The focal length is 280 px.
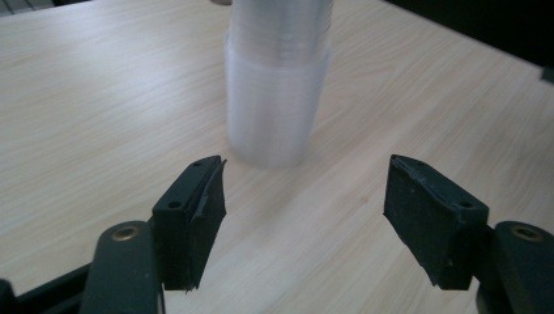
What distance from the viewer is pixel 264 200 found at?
0.707ft

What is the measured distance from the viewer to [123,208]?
0.20 m

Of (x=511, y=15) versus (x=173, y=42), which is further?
(x=511, y=15)

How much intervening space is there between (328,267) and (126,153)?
0.588ft

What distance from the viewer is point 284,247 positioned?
193 millimetres

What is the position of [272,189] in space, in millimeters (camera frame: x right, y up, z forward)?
(-4, -25, 223)

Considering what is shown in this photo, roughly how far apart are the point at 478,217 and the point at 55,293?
0.317ft

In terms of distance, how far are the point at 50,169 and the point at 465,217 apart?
0.853ft

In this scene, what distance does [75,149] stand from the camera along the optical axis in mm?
226

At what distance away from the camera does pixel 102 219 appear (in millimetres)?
192

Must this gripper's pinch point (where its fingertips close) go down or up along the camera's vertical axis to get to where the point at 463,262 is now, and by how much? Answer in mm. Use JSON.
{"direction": "down", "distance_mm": 19}

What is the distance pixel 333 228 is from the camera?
0.678 ft

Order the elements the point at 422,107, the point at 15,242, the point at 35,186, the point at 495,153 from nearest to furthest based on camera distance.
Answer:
the point at 15,242 → the point at 35,186 → the point at 495,153 → the point at 422,107

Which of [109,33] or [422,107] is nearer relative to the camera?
[422,107]

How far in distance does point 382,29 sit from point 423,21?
102 millimetres

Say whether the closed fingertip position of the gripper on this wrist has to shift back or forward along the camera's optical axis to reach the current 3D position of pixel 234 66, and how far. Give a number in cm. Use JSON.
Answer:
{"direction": "forward", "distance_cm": 6.2}

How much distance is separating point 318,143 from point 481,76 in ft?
0.92

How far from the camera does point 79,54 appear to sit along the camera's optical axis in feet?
1.02

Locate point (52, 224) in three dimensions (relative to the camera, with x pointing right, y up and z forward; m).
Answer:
(-0.148, -0.044, 0.185)

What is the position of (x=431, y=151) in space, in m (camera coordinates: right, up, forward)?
(0.149, 0.006, 0.272)

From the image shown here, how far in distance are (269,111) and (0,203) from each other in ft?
0.63

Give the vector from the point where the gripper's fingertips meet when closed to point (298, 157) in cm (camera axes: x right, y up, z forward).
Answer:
(0.8, 0.7, 12.4)

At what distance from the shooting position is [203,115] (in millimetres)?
268

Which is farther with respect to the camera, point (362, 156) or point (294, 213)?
point (362, 156)

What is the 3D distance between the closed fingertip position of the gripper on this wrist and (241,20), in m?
0.10

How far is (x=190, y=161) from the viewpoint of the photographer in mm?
232

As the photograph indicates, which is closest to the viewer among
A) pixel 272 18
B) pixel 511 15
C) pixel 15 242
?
pixel 272 18
